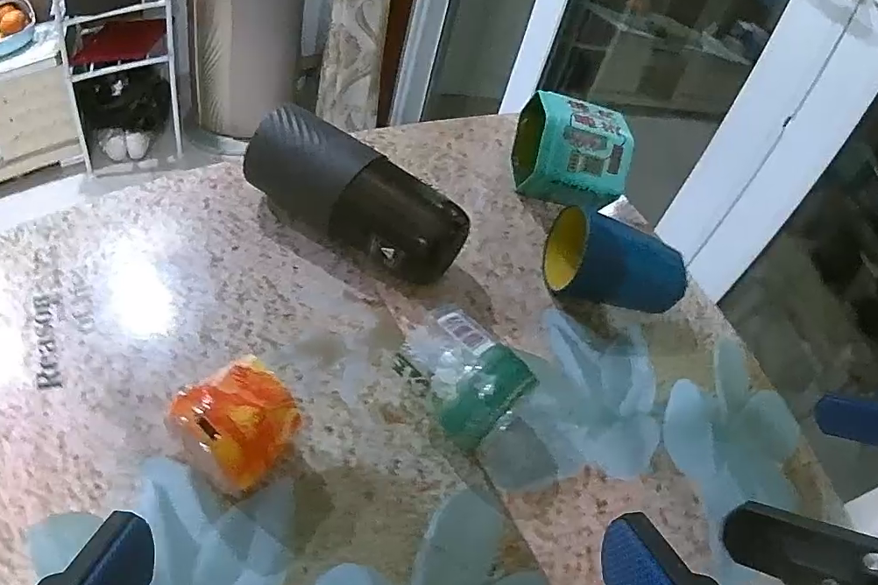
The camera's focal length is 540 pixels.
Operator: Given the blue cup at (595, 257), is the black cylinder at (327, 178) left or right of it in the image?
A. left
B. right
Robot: A
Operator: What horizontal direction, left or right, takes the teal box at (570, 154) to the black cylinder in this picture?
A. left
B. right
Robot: A
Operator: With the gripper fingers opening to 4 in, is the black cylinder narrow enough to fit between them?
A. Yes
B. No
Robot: A
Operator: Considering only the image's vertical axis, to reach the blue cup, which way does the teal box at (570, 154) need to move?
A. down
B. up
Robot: A
